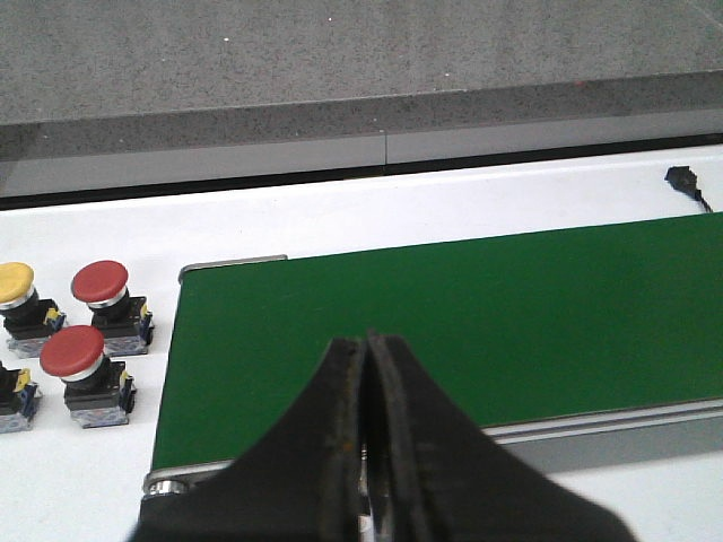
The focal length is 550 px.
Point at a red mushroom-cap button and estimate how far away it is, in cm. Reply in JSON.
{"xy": [98, 281], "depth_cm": 39.3}
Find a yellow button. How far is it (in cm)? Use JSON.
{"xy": [16, 276], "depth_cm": 39.9}
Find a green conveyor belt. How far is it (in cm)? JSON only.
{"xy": [546, 324], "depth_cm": 35.8}
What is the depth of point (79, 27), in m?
0.664
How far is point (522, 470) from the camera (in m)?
0.070
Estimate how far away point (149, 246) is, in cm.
52.7
